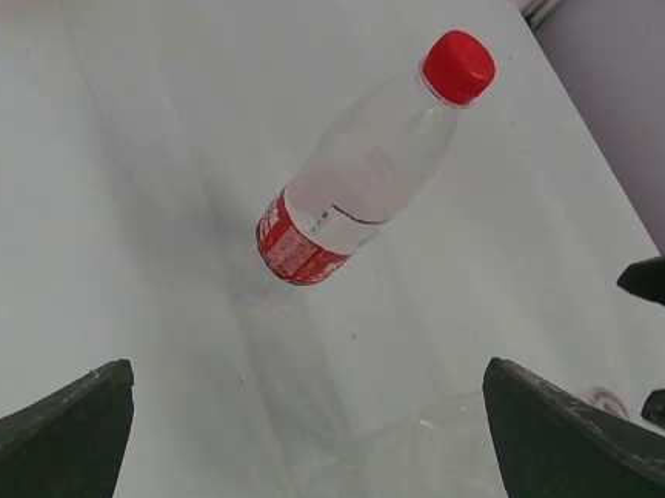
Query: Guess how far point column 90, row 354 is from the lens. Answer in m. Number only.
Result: 0.358
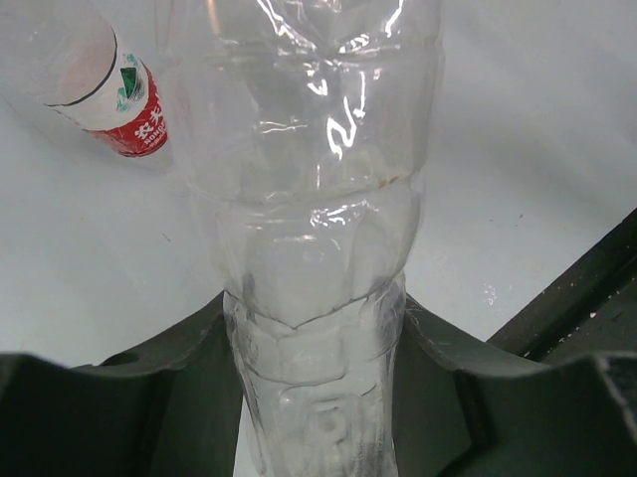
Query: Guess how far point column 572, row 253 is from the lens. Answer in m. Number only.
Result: 0.314
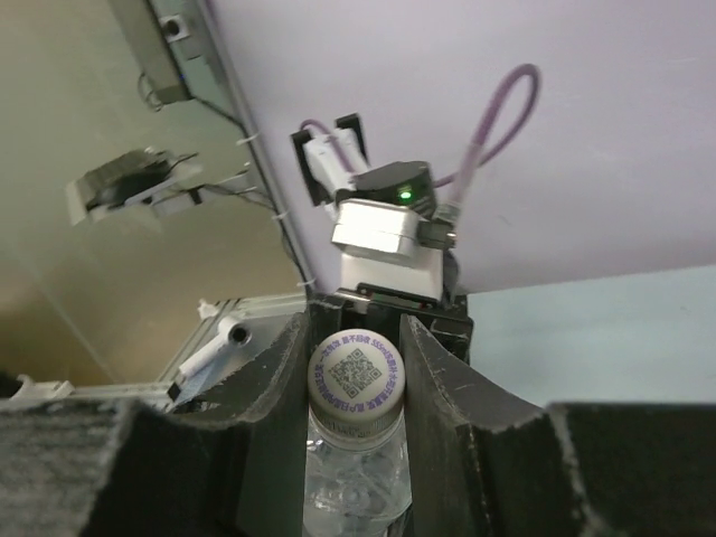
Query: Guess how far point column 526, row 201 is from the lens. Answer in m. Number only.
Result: 0.793
